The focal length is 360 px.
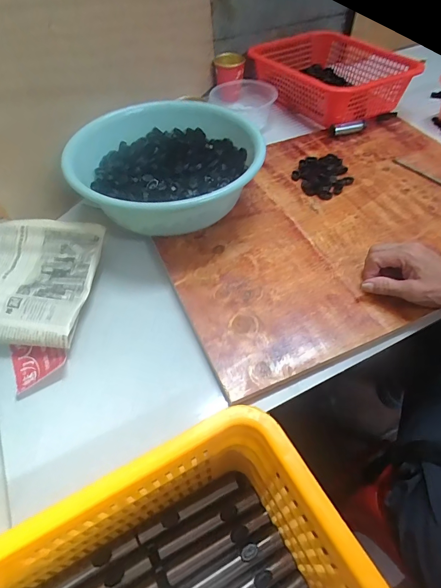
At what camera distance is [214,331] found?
455 mm

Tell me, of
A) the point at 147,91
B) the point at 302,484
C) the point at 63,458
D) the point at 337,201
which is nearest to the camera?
the point at 302,484

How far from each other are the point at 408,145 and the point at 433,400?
0.49m

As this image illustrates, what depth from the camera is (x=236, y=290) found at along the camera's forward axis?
0.49 m

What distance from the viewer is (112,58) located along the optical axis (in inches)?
23.39

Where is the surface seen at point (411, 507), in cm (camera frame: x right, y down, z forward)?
(23.8, 26.7, 44.3)

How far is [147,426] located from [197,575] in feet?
0.63

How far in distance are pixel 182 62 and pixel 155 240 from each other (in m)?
0.40

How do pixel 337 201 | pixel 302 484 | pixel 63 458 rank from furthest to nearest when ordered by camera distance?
pixel 337 201 > pixel 63 458 > pixel 302 484

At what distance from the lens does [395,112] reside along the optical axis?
0.81 meters

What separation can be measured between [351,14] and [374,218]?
794 millimetres

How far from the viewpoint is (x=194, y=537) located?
0.44 m

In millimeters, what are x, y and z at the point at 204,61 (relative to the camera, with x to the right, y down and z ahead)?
(-34, -504, 771)

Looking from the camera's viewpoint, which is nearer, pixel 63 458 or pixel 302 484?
pixel 302 484

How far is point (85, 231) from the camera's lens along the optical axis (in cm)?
53.4

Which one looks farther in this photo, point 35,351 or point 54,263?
point 54,263

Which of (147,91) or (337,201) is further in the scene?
(147,91)

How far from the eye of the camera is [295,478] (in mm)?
313

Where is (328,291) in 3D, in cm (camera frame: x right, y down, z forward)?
(15.0, -0.4, 49.2)

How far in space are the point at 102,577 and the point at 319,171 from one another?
0.68 m

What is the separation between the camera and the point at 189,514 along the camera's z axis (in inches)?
18.02

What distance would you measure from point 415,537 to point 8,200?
27.81 inches

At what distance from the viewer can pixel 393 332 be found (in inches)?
17.82
